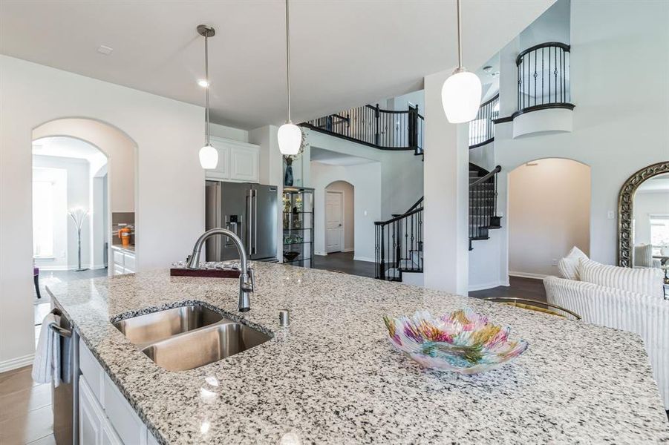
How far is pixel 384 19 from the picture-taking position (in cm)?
225

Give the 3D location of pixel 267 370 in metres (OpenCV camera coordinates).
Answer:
(-0.19, 0.41, 0.88)

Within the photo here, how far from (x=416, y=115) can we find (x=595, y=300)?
693 cm

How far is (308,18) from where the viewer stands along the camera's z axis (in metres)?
2.23

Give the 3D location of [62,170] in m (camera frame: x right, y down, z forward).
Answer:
(-6.31, -1.21, 7.33)

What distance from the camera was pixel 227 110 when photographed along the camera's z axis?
420 centimetres

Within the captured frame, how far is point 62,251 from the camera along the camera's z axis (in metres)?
7.46

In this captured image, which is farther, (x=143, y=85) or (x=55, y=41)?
(x=143, y=85)

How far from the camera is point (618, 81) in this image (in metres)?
4.62

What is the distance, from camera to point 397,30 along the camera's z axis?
7.82 feet

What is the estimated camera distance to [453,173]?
302cm

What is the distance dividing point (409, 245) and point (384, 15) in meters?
5.44

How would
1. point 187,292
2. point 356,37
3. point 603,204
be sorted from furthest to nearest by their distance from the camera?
point 603,204
point 356,37
point 187,292

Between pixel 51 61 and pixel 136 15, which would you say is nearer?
pixel 136 15

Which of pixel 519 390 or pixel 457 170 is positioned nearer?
pixel 519 390

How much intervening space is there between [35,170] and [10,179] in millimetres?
5851

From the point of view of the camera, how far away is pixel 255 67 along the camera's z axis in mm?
3004

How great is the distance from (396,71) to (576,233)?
212 inches

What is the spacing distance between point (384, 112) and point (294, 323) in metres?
7.88

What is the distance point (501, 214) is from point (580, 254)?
288 cm

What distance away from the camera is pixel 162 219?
3682 millimetres

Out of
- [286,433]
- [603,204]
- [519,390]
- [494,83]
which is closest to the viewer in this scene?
[286,433]

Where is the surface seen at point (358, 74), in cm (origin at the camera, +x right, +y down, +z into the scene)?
(24, -147, 314)
